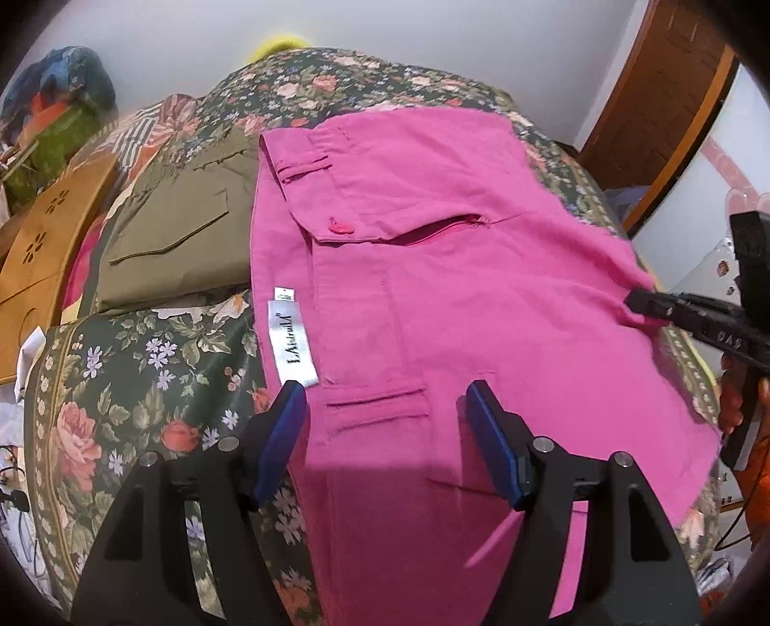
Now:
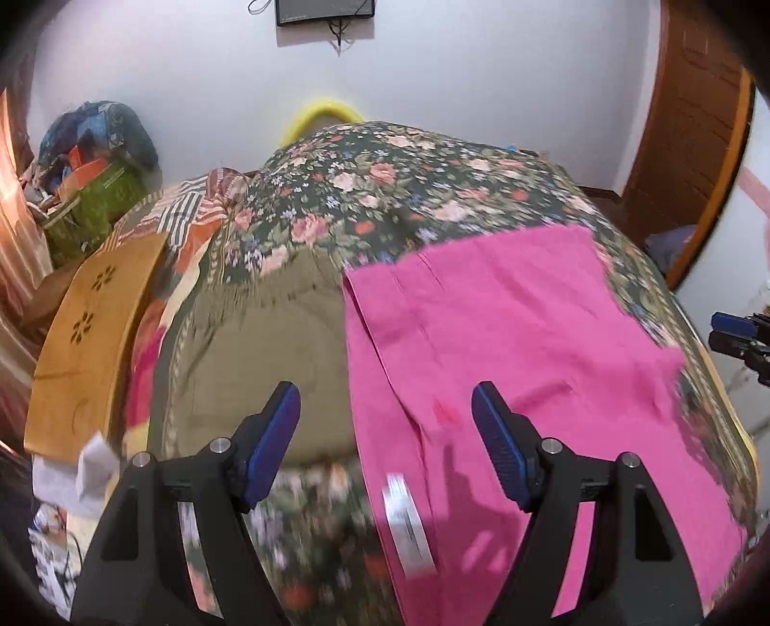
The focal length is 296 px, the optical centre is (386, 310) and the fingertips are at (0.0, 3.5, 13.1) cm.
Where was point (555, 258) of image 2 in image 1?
[474, 135]
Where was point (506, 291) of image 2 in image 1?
[418, 146]
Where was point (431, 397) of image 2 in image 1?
[329, 217]
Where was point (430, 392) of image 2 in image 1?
[326, 211]
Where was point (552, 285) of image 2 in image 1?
[467, 151]
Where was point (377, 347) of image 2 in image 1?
[282, 186]
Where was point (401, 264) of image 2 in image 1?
[315, 128]
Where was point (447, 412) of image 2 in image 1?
[342, 227]
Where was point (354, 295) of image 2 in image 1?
[266, 150]
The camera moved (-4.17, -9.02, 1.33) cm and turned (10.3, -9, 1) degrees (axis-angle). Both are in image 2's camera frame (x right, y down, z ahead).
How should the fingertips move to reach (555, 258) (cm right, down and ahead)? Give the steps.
Match in image 1: (474, 135)
Lens distortion: too large to triangulate
Estimated depth ≈ 28.9 cm
Right of the camera ≈ 18.9 cm
Down from the camera ≈ -5.8 cm
From the fingertips = (right, down, depth) - fingertips = (18.9, -5.8, 28.9) - (0.0, 3.5, 13.1) = (18.9, -9.3, 15.8) cm
Would closing now pinch that exact spot? no
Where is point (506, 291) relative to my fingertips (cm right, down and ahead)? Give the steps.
Match in image 1: (418, 146)
Lens distortion: too large to triangulate
Estimated depth ≈ 26.6 cm
Right of the camera ≈ 11.4 cm
Down from the camera ≈ -1.8 cm
From the fingertips = (right, down, depth) - fingertips = (11.4, -1.8, 26.6) - (0.0, 3.5, 13.1) = (11.4, -5.3, 13.5) cm
Would closing now pinch that exact spot? no
